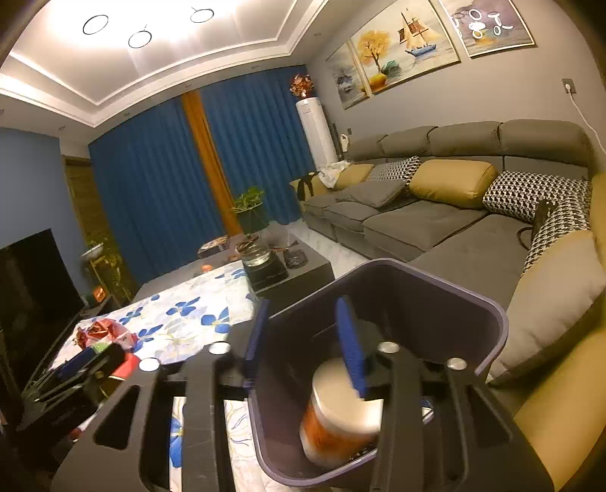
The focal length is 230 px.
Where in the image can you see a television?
[30,287]

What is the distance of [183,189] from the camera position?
2.931m

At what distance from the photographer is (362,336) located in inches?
3.23

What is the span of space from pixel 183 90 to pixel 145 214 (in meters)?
1.879

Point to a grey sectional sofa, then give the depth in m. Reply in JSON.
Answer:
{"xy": [416, 223], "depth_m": 1.152}

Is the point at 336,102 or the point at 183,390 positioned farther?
the point at 336,102

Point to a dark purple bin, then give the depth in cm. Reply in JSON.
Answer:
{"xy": [435, 302], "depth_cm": 22.4}

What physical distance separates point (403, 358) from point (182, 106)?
3.705 m

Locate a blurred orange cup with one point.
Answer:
[333,416]

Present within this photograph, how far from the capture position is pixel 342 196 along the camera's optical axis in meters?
2.030

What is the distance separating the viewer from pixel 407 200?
1.605 metres

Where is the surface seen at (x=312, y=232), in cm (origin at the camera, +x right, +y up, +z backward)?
(13.1, 19.1, -278.7)

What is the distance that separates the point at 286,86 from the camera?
295.3cm

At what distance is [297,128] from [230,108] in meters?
1.060

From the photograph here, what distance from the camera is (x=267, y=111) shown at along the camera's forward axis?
3.005 meters

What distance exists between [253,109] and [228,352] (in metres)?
3.591

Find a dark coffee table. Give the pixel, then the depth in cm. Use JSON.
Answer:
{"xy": [317, 265], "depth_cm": 106.1}

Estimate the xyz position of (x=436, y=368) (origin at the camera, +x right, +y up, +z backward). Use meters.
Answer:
(0.049, -0.043, -0.066)

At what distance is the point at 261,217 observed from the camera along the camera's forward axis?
4.573 ft

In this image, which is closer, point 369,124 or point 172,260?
point 369,124

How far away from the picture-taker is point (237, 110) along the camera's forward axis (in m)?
2.869

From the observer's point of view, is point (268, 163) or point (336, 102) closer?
point (336, 102)
